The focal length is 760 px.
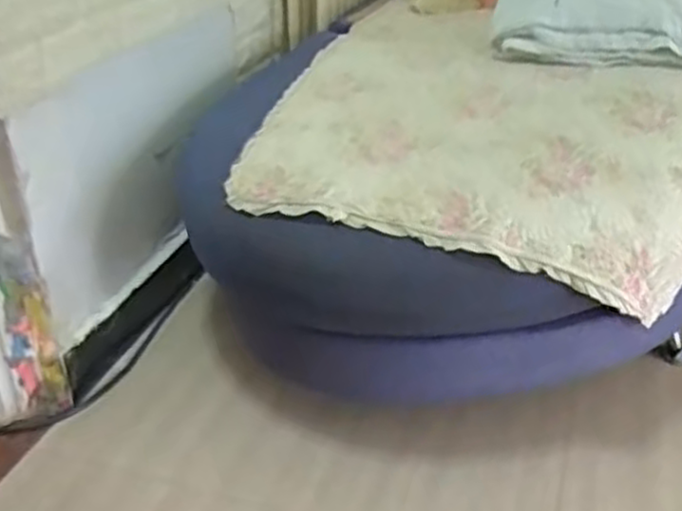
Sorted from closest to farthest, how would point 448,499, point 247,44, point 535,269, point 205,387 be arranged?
point 535,269
point 448,499
point 205,387
point 247,44

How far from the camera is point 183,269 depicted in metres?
1.485

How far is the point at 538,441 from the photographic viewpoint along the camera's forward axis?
1138mm

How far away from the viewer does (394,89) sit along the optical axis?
130.9 cm

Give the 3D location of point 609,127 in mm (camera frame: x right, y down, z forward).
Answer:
(409, -195, 1132)

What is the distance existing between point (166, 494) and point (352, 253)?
43.1 centimetres

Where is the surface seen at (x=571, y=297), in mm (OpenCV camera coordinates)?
(307, 56, 995)

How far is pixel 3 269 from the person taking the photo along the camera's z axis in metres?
1.101

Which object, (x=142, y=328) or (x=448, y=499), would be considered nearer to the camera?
(x=448, y=499)

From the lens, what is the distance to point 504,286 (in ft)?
3.238

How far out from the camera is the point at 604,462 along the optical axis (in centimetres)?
112.1

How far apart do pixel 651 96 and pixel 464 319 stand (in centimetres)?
53.8

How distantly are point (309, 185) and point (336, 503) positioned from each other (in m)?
0.450

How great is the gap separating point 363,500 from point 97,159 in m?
0.656

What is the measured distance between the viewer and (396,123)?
120.8 centimetres

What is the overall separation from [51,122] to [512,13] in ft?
2.709

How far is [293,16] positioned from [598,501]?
1.155m

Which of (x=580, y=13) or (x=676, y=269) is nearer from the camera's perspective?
(x=676, y=269)

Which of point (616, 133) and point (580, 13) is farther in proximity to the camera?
point (580, 13)

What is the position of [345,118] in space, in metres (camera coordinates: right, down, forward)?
(0.007, -0.220, 1.208)

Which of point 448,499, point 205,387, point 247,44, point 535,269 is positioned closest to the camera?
point 535,269

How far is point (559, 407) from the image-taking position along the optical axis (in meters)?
1.176

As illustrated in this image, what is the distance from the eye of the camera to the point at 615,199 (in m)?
1.032
